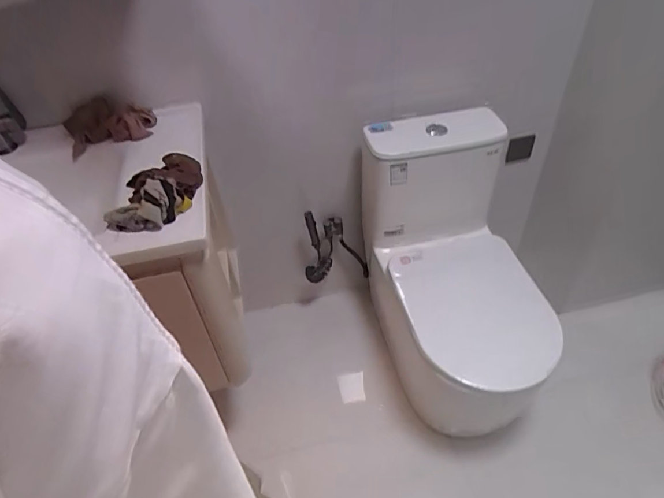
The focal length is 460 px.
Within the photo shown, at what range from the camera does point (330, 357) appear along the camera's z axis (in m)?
1.742

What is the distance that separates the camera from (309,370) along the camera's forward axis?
177.0 centimetres

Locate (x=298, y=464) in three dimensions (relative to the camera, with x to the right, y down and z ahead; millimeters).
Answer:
(-102, 656, 1392)

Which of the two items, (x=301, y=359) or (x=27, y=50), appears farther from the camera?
(x=301, y=359)

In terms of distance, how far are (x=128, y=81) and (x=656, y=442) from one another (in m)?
1.698

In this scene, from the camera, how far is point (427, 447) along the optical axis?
1509 mm

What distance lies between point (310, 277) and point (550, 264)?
91.5cm

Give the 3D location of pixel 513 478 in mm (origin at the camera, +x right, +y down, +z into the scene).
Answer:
(544, 687, 1368)

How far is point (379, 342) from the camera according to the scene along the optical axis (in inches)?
66.24

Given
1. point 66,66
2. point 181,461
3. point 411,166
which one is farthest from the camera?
point 411,166

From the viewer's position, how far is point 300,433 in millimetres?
1471

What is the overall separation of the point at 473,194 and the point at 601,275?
686 mm

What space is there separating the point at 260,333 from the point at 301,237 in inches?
19.52

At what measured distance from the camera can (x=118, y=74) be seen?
105.6 centimetres

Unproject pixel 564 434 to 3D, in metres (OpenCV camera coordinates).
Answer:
(0.700, 0.558, 1.372)

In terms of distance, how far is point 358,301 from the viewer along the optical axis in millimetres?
1635

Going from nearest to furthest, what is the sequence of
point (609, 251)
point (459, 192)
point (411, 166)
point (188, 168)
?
point (188, 168) < point (411, 166) < point (459, 192) < point (609, 251)

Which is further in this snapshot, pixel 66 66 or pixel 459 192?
pixel 459 192

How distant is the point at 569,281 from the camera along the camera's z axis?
172.4cm

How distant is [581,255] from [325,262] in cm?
96.0

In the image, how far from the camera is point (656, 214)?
5.287 ft

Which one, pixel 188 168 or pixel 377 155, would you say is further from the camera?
pixel 377 155

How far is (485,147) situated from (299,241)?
645 millimetres
